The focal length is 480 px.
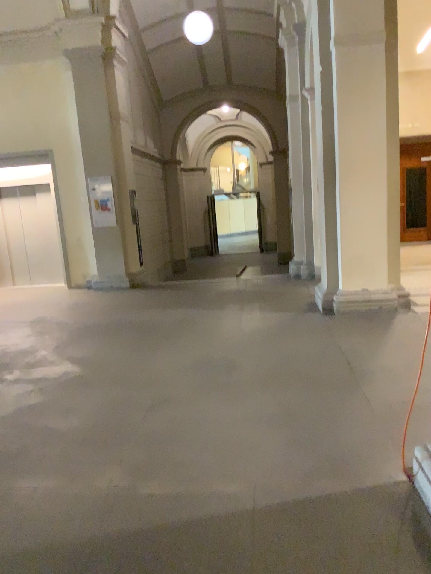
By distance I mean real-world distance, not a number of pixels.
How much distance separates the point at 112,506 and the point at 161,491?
260 millimetres

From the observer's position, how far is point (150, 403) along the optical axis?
362 cm

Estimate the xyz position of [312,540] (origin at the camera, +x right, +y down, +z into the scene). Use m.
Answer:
(0.42, 1.12, 2.06)

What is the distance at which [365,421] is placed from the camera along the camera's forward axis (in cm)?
307

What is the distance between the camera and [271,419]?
321 centimetres

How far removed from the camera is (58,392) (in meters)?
3.96

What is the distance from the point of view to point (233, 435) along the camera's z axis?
303 centimetres

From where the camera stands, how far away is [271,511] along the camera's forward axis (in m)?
2.27

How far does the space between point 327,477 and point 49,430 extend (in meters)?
1.90

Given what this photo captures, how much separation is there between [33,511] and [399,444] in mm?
1920

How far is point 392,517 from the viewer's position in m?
2.15

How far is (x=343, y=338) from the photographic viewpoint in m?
4.82

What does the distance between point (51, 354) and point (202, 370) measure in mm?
1734

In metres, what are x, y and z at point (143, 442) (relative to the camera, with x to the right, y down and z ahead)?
(-0.45, 1.03, 3.03)

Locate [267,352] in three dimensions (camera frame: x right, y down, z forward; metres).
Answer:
(0.51, 0.69, 4.62)

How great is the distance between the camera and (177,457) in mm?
2812

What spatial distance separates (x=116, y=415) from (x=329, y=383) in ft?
5.40
